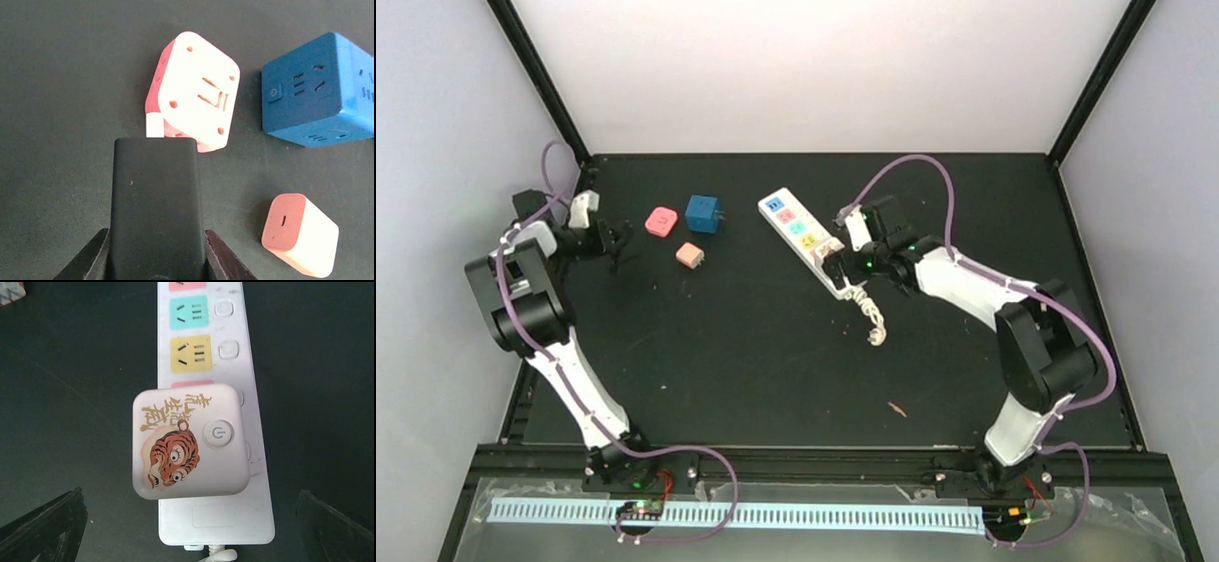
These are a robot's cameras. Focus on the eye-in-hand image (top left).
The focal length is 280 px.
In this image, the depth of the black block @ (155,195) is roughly eight centimetres.
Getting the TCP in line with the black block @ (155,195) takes zero centimetres to the left and two centimetres up.
